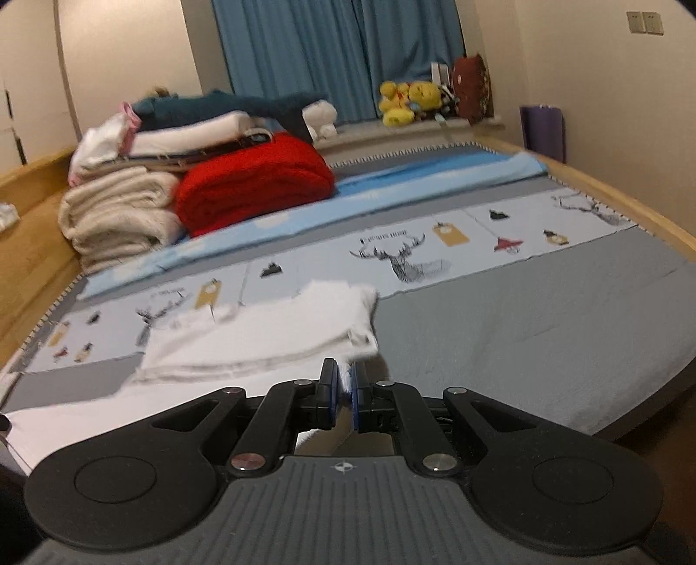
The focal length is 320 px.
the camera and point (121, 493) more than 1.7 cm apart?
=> Yes.
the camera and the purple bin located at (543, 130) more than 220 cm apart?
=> No.
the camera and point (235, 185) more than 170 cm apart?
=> No.
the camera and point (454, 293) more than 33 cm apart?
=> Yes.
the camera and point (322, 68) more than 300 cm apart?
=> No.
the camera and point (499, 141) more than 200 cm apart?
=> No.
